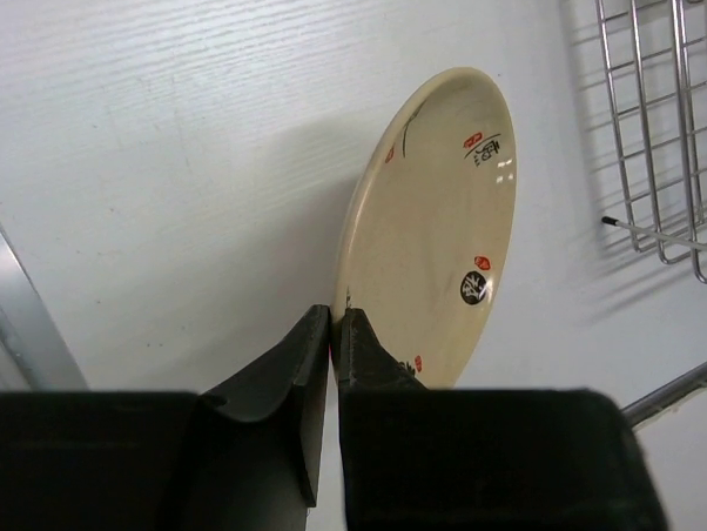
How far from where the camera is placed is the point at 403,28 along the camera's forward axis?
0.912 ft

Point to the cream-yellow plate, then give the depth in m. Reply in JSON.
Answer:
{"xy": [438, 215], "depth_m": 0.200}

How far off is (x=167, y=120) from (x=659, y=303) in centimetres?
40.0

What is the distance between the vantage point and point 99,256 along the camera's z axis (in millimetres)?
253

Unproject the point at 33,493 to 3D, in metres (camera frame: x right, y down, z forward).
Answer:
(-0.021, 0.015, 0.030)

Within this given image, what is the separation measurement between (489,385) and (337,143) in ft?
0.692

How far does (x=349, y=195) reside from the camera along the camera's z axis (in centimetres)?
28.9

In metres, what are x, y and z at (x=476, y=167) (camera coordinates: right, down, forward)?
(0.056, -0.045, 0.210)

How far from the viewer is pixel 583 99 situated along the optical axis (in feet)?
1.068

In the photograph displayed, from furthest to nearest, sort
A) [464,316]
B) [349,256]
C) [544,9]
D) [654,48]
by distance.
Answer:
1. [654,48]
2. [544,9]
3. [464,316]
4. [349,256]

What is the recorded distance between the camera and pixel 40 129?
9.23 inches

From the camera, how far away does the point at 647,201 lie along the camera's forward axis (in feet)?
1.181

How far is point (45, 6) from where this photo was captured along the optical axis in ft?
0.739

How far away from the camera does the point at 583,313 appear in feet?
1.188

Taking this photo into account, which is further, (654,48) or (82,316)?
(654,48)

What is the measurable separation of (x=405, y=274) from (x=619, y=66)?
26.4cm

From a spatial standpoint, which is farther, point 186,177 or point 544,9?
point 544,9

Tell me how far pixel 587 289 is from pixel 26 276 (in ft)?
1.240
